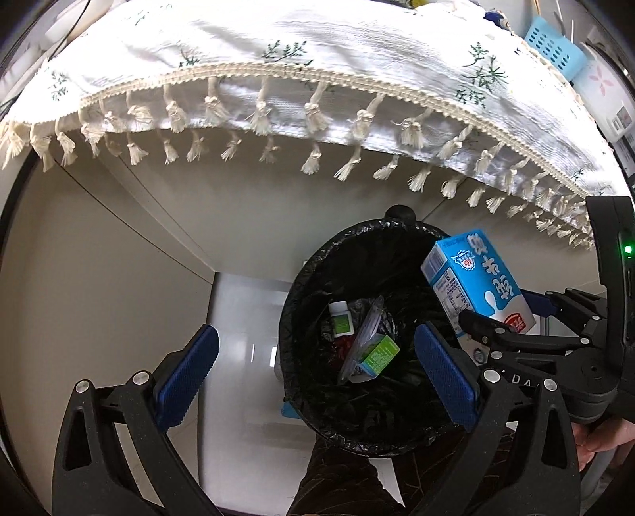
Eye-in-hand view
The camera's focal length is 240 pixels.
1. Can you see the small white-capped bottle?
yep
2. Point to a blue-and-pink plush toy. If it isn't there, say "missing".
missing
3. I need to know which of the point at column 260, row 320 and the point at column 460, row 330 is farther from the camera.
The point at column 260, row 320 sits farther back.
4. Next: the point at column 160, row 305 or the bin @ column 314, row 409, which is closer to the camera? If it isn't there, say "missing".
It's the bin @ column 314, row 409.
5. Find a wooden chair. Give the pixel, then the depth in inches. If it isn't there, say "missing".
missing
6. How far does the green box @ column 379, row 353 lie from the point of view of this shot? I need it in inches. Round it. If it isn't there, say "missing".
Estimated at 17 inches.
